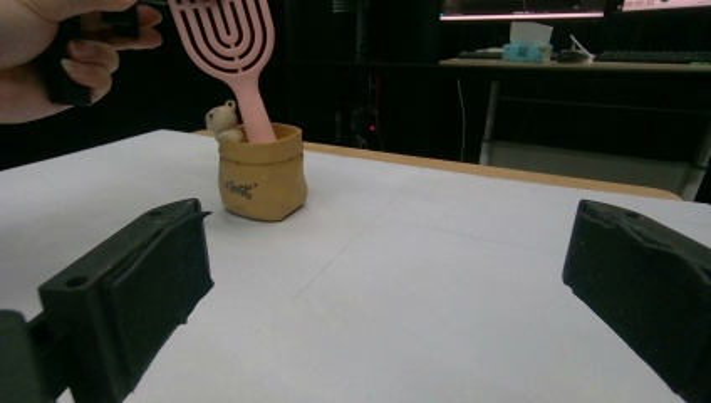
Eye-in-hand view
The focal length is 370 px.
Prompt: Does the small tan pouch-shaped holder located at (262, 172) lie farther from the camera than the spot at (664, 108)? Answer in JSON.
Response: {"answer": false}

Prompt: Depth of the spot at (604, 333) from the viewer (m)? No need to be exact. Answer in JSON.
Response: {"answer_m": 0.20}

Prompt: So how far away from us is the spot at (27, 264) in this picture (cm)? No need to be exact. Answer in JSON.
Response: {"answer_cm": 28}

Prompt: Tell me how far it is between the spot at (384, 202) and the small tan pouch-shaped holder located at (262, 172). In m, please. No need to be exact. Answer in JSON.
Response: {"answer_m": 0.13}

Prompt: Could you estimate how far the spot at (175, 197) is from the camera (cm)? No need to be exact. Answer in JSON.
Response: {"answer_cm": 40}

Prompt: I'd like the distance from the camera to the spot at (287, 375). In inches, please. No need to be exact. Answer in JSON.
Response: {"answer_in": 7}

